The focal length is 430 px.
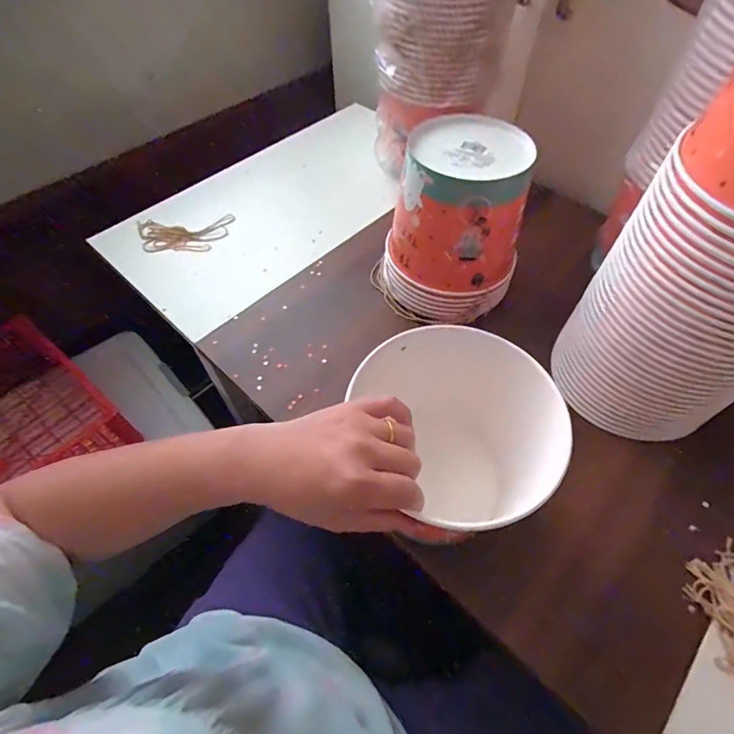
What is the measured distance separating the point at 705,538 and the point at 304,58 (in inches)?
47.16

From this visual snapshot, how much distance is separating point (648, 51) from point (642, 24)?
0.151 feet

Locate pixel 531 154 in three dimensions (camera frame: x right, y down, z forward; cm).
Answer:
(16.5, -21.4, 43.0)

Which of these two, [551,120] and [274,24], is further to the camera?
[274,24]

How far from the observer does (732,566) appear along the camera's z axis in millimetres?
375

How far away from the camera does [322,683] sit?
1.444 feet

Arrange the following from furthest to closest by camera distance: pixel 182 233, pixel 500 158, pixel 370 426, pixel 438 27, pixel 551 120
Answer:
pixel 551 120
pixel 182 233
pixel 438 27
pixel 500 158
pixel 370 426

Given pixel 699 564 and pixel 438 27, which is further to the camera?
pixel 438 27

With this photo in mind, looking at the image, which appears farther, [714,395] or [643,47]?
[643,47]

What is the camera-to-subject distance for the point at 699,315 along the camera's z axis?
35.2 centimetres

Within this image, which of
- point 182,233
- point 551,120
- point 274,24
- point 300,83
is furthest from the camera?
point 300,83

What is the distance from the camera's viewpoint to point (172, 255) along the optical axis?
0.618 meters

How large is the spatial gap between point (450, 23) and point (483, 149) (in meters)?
0.195

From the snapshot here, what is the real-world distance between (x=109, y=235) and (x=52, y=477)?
0.445 m

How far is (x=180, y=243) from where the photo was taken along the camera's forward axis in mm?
620

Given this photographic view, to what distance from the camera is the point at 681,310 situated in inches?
14.14

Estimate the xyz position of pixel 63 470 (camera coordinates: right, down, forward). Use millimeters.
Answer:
(-220, 75, 310)

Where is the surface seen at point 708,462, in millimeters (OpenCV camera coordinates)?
(345, 97, 431)

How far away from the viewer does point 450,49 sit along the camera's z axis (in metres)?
0.531

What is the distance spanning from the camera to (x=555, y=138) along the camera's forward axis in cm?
76.2

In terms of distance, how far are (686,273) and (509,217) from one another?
168 millimetres

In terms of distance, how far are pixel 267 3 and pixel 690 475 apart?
1092mm

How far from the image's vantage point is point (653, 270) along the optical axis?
36.4cm
